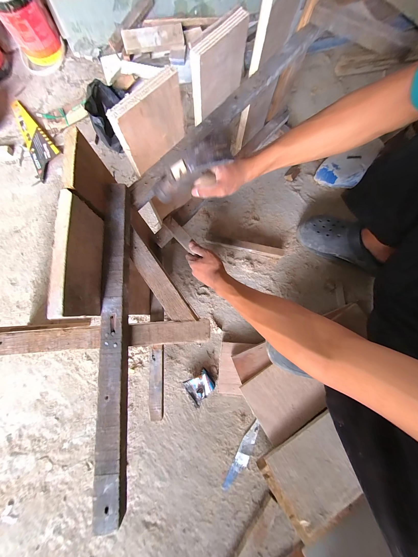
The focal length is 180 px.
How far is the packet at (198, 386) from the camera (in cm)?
48.5
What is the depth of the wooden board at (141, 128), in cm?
27.3
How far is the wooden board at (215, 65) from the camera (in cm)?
30.2
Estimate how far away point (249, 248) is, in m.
0.551
